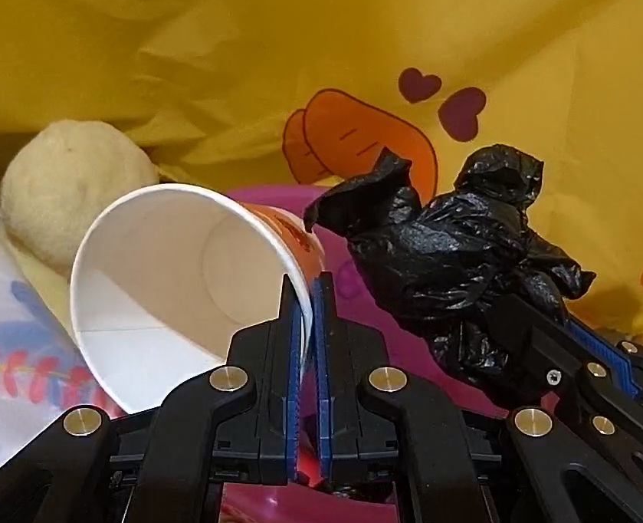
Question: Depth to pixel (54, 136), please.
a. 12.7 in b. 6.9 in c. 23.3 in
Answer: a. 12.7 in

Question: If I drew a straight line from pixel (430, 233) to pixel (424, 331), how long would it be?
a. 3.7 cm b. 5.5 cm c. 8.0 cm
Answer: a. 3.7 cm

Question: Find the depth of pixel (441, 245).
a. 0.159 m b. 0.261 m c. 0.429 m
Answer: a. 0.159 m

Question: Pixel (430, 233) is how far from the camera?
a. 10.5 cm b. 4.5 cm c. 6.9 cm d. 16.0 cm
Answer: d. 16.0 cm

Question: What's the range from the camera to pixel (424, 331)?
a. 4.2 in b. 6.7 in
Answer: b. 6.7 in

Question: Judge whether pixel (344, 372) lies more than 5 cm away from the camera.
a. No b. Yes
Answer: b. Yes

